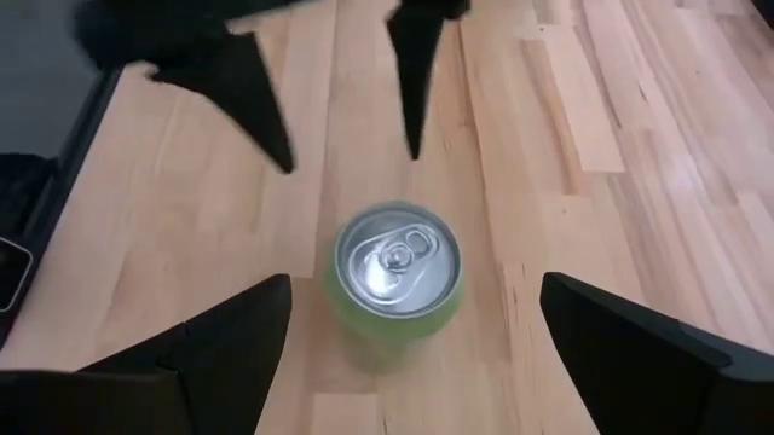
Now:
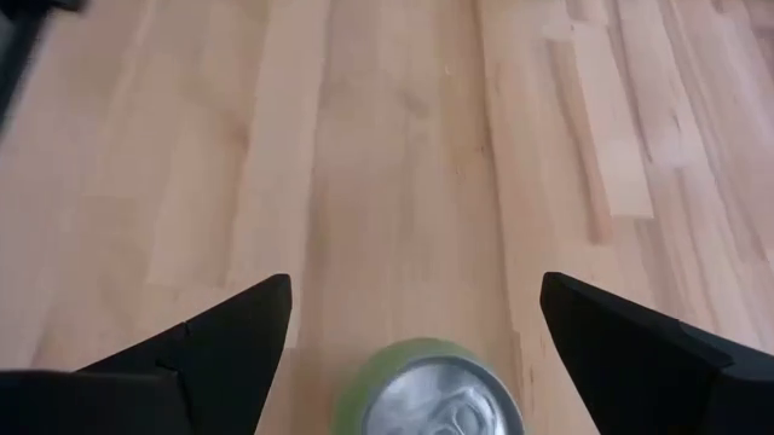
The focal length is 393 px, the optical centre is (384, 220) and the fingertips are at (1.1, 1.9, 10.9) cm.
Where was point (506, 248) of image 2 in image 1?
[488, 199]
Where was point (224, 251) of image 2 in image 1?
[256, 204]
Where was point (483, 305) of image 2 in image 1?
[468, 241]
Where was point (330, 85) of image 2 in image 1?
[338, 83]
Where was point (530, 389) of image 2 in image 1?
[513, 307]
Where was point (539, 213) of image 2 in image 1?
[518, 172]
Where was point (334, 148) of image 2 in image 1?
[342, 130]
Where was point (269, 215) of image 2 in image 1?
[290, 177]
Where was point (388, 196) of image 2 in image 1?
[387, 162]
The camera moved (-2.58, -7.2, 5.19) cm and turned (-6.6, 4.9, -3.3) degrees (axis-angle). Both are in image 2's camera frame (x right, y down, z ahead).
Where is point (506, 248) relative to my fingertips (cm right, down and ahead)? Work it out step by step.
Same point in image 1: (488, 199)
Lens distortion: small
With the camera's turn undone = (488, 199) rotated by (6.6, -4.9, 3.3) degrees = (456, 159)
Parallax in y = 159 - 248 = -89 px
Pixels from centre = 159 - 220 = -61 px
Depth = (focal length · move down - pixels from centre · move ahead) / parallax = (393 · (-7.2) - (-61) · 5.19) / (-89) = (-2829.6 - (-316.59)) / (-89) = -2513.01 / (-89) = 28.2 cm
Right of the camera = (x - centre x) · depth / focal length = (506 - 384) · 28.2 / 393 = 8.8 cm
Down from the camera = (y - centre y) · depth / focal length = (248 - 220) · 28.2 / 393 = 2.0 cm
Offset = (right, down, depth) - fingertips = (8.8, 2.0, 28.2) - (1.1, 1.9, 10.9) = (7.7, 0.1, 17.3) cm
If I closed now, would that point be between the fingertips? no
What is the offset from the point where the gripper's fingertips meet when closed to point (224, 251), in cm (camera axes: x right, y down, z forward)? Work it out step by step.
Same point in image 1: (256, 204)
Lens distortion: small
With the camera's turn undone = (256, 204) rotated by (6.6, -4.9, 3.3) degrees = (218, 148)
Parallax in y = 148 - 251 = -103 px
Pixels from centre = 148 - 220 = -72 px
Depth = (focal length · move down - pixels from centre · move ahead) / parallax = (393 · (-7.2) - (-72) · 5.19) / (-103) = (-2829.6 - (-373.68)) / (-103) = -2455.92 / (-103) = 23.8 cm
Right of the camera = (x - centre x) · depth / focal length = (224 - 384) · 23.8 / 393 = -9.7 cm
Down from the camera = (y - centre y) · depth / focal length = (251 - 220) · 23.8 / 393 = 1.9 cm
Offset = (right, down, depth) - fingertips = (-9.7, 1.9, 23.8) - (1.1, 1.9, 10.9) = (-10.8, 0.0, 12.9) cm
If I closed now, would that point be between the fingertips? no
